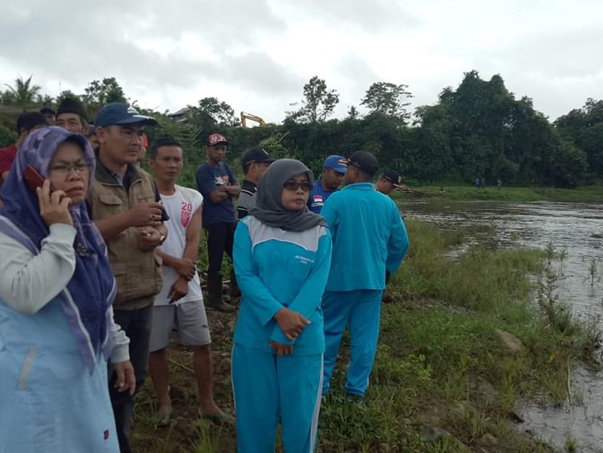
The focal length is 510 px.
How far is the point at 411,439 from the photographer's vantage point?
3401 mm

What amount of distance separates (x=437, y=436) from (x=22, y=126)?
3.60 meters

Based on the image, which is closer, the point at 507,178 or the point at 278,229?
the point at 278,229

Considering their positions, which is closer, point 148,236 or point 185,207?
point 148,236

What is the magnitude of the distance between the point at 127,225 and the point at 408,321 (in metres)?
4.21

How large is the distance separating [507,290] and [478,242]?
5713mm

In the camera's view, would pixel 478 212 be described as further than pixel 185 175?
Yes

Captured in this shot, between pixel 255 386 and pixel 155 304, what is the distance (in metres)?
0.87

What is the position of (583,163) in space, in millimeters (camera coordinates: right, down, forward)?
(21521, -4844, 40529)

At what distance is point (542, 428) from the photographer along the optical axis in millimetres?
4093

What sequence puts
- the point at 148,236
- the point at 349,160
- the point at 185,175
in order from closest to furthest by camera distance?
1. the point at 148,236
2. the point at 349,160
3. the point at 185,175

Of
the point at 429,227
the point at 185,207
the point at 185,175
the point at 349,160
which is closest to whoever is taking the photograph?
the point at 185,207

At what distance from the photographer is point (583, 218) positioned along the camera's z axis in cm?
2176

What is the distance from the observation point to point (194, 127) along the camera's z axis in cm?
2232

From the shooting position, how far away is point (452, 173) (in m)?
42.0

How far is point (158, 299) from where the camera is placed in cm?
299

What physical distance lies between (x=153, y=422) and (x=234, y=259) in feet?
4.17

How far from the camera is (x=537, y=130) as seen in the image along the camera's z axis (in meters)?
41.8

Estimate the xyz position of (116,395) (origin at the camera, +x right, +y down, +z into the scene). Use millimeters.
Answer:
(-848, 776, 2292)

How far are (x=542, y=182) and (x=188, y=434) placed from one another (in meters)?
44.1

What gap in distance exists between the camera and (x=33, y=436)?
4.87 feet

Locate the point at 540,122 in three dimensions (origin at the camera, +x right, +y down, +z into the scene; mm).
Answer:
(18820, -8207, 41764)

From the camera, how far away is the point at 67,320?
1540 mm
